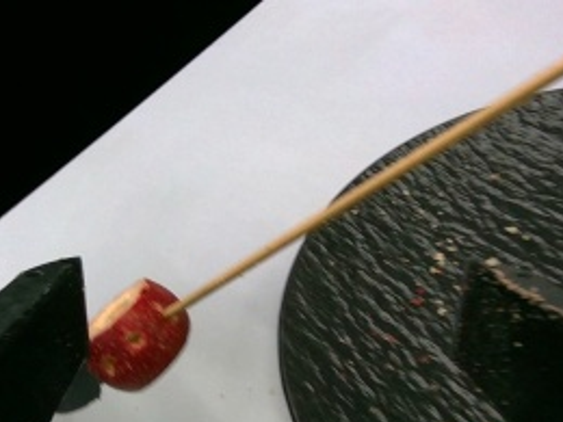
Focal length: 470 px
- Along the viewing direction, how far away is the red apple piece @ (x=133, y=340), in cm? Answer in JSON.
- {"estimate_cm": 13.0}
